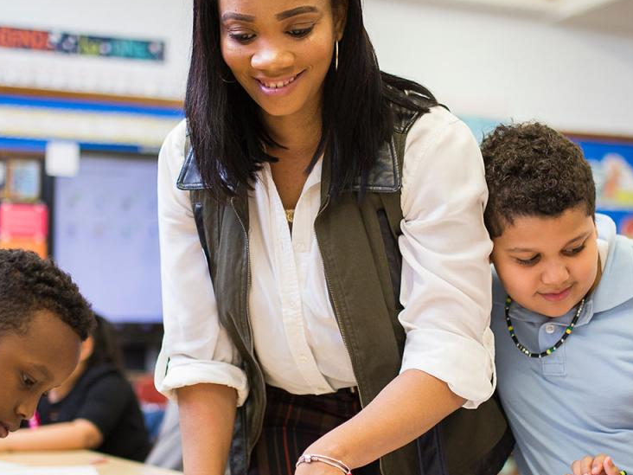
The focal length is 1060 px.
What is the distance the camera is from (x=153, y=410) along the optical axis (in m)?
4.65

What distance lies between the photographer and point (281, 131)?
1.68 m

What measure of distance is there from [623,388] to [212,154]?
28.8 inches

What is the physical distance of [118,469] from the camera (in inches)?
119

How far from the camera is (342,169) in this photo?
1585 millimetres

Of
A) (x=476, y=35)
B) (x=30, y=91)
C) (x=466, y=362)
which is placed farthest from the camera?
(x=476, y=35)

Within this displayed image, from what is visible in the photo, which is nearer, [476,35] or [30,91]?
[30,91]

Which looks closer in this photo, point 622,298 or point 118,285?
point 622,298

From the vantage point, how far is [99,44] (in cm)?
493

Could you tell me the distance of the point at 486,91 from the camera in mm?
5691

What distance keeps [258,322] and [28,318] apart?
0.35 meters

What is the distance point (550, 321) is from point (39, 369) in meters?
0.81

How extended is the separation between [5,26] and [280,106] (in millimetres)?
3553

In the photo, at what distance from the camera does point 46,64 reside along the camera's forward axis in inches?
191

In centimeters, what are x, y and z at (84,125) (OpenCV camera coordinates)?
(-107, -51, 490)

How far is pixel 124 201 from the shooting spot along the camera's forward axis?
16.3 feet

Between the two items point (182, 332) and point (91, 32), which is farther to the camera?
point (91, 32)

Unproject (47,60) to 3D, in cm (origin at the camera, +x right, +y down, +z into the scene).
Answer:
(-122, -80, 484)

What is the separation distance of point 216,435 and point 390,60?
407 centimetres

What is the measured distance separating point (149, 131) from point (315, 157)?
137 inches

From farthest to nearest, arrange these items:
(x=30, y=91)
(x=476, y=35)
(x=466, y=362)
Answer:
(x=476, y=35) → (x=30, y=91) → (x=466, y=362)

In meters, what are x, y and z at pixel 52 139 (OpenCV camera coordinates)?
(-1.20, -0.44, 4.85)

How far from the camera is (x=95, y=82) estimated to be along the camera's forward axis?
16.2 ft
